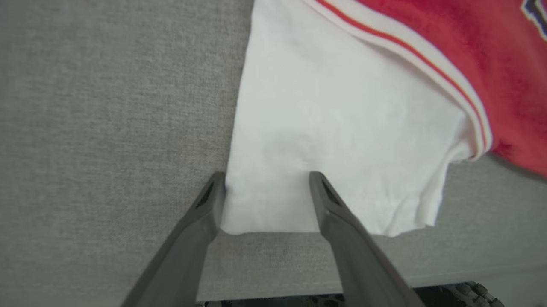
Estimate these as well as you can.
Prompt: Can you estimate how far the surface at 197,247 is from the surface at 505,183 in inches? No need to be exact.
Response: It comes to 8in.

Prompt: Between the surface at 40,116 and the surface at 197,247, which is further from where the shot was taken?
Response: The surface at 40,116 lies farther out.

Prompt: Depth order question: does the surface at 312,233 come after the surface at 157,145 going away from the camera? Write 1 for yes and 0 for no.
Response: 1

